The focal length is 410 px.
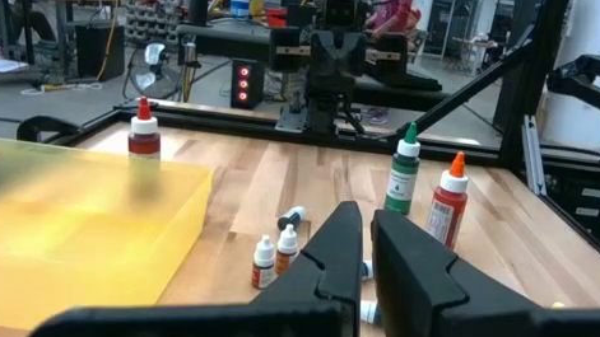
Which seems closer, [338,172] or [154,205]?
[154,205]

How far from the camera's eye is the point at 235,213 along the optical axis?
40.5 centimetres

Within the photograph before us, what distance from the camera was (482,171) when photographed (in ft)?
1.929

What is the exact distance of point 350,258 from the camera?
2.87 inches

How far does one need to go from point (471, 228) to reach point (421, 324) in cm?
42.2

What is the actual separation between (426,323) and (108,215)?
37.3 centimetres

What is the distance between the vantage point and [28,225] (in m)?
0.360

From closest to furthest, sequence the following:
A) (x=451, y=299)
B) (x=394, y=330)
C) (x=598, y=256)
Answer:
(x=451, y=299)
(x=394, y=330)
(x=598, y=256)

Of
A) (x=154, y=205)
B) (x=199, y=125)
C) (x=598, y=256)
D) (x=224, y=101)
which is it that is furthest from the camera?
(x=224, y=101)

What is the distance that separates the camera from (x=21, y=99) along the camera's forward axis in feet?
9.214

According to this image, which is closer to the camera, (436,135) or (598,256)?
(598,256)

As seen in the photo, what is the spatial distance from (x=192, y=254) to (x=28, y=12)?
3.996 metres

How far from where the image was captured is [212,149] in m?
0.531

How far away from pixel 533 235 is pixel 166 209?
39.1 centimetres

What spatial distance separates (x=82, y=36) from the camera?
3514 millimetres

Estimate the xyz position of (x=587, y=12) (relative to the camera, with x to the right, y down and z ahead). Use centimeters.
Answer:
(201.8, -109.7, 267.0)

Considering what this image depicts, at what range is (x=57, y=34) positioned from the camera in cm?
353.3

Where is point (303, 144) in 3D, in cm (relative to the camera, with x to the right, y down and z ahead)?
(0.6, -3.5, 58.5)

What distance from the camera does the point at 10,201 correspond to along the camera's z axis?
0.387 m

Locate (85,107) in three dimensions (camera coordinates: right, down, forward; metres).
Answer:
(-1.410, -0.408, 2.822)

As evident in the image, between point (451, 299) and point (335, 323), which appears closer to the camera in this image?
point (335, 323)

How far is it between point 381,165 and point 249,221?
0.213 metres

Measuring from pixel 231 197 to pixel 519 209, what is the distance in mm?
351
